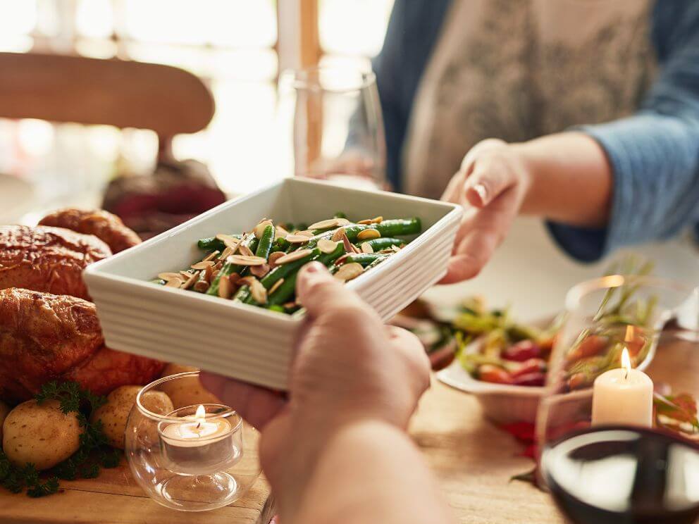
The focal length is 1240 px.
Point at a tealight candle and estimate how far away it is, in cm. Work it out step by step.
Position in the image: (199, 444)
Endpoints: (161, 441), (241, 446)
Size in pixels = sqrt((241 - 161)**2 + (446 - 441)**2) = 80 px
True size ~ 5.4 cm
Distance = focal length * true size / size in pixels = 1240 * 5.4 / 80 = 83.7 cm
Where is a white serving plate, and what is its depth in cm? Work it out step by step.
Position in the image: (251, 325)
Endpoints: (101, 325), (456, 225)
Size in pixels = sqrt((456 - 101)**2 + (325 - 225)**2) = 369 px
True size ~ 23.5 cm
Distance = focal length * true size / size in pixels = 1240 * 23.5 / 369 = 79.0 cm
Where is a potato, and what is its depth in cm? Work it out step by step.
Position in the image: (122, 409)
Endpoints: (92, 422), (162, 393)
Size in pixels = sqrt((162 - 92)**2 + (422 - 393)**2) = 76 px
True size ~ 5.5 cm
Distance = focal length * true size / size in pixels = 1240 * 5.5 / 76 = 89.7 cm
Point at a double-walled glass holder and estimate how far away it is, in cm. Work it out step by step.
Position in the image: (191, 448)
Endpoints: (137, 397), (242, 495)
Size in pixels = sqrt((242 - 137)**2 + (495 - 397)**2) = 144 px
True size ~ 9.9 cm
Distance = focal length * true size / size in pixels = 1240 * 9.9 / 144 = 85.2 cm
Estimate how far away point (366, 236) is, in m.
0.908
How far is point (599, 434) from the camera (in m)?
0.695
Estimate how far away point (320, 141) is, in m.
1.215
